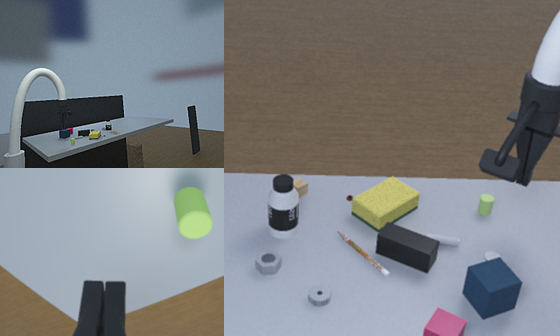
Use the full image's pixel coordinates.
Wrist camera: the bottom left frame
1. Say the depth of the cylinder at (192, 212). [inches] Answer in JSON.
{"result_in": 6.6}
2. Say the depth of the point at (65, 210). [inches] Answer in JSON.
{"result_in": 8.3}
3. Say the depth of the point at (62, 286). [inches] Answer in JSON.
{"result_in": 10.8}
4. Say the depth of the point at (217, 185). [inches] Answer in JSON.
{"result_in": 7.3}
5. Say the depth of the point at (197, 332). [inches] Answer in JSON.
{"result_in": 80.7}
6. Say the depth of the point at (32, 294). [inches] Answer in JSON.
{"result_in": 71.4}
